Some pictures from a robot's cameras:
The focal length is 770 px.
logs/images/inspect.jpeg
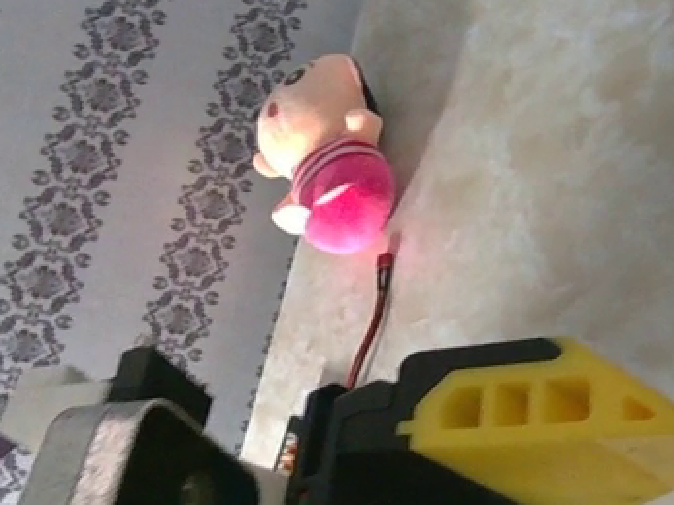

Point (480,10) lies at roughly 24.1 inches from the camera.
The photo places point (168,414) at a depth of 5.7 inches.
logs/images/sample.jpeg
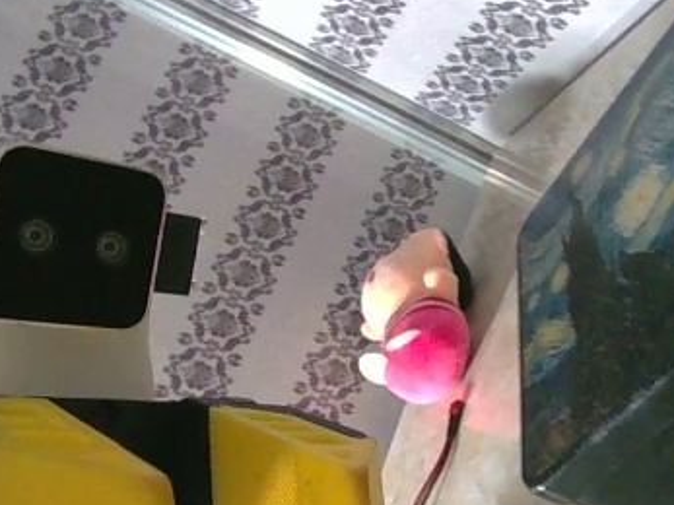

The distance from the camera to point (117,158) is 32.8 inches.
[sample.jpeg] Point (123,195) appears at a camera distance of 7.5 inches.
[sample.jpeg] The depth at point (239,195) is 33.8 inches.
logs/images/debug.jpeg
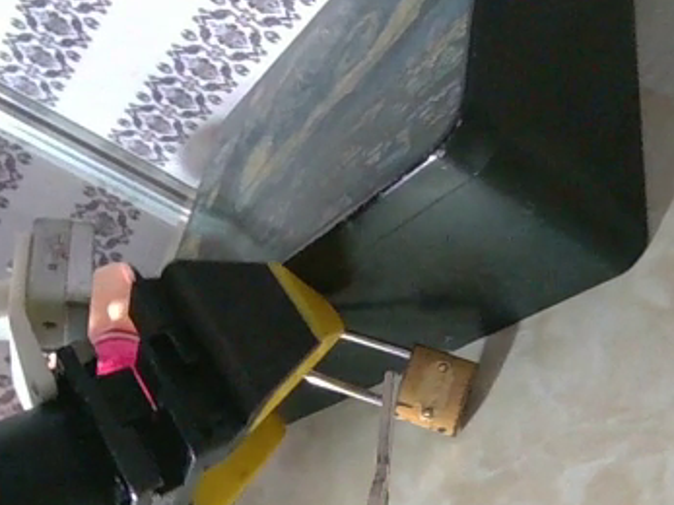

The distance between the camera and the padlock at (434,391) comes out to 11.4 inches.
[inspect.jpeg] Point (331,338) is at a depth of 25.6 inches.
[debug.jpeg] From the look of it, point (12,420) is 10.1 inches from the camera.
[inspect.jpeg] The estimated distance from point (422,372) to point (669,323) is 10.2 inches.
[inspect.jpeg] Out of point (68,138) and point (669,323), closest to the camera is point (669,323).
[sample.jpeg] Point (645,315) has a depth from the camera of 9.9 inches.
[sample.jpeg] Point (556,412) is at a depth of 11.1 inches.
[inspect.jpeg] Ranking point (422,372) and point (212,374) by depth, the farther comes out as point (212,374).
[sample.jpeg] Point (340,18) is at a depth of 31.9 inches.
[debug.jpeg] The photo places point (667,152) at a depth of 10.4 inches.
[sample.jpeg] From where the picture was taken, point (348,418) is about 32.6 inches away.
